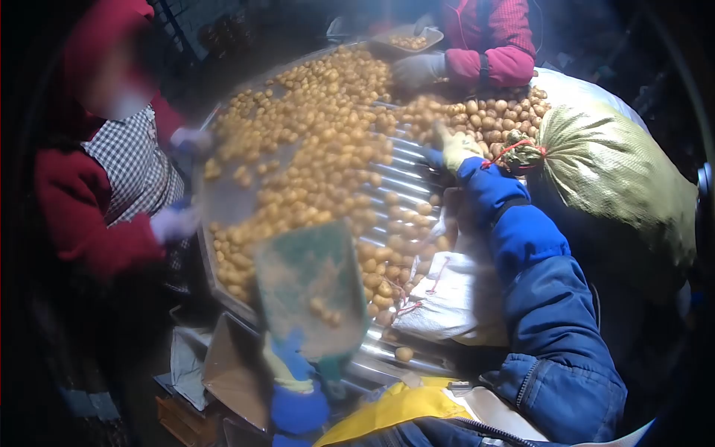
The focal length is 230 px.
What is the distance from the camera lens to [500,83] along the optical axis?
412 millimetres

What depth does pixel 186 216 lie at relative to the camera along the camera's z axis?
1.344ft

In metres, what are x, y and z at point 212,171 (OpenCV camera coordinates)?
(-0.475, -0.157, 0.583)

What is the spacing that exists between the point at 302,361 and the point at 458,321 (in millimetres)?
279

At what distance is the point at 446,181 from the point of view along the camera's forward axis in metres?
0.49

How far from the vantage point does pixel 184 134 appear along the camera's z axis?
507mm

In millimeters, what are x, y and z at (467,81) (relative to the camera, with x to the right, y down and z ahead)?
(260, -361, 465)

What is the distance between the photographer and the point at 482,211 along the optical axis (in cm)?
34.0

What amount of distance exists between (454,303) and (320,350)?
249mm

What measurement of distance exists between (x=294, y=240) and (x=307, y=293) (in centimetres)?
10.9

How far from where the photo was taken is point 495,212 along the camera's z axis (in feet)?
1.01

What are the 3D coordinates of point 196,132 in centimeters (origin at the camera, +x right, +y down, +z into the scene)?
(-55.5, -29.4, 55.5)

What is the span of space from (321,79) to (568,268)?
814mm

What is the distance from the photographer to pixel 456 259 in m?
0.40

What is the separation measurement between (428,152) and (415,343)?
0.43 meters

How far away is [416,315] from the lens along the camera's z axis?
382 millimetres

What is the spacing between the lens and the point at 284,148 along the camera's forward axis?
0.62 metres

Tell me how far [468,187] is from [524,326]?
10.06 inches
